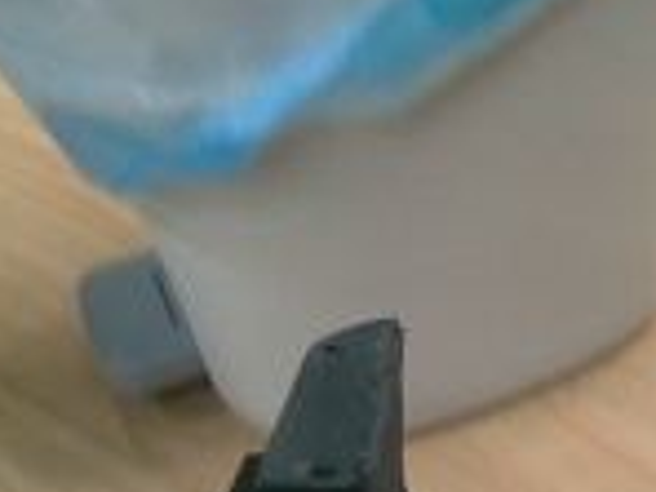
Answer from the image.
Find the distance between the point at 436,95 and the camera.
Its depth is about 0.243 m.
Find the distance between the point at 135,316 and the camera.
Its depth is about 0.341 m.
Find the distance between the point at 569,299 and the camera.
Its depth is about 0.296 m.
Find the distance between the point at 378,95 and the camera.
Its depth is about 0.221 m.
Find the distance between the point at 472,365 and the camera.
Its depth is about 0.298 m.
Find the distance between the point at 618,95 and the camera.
Its depth is about 0.262 m.
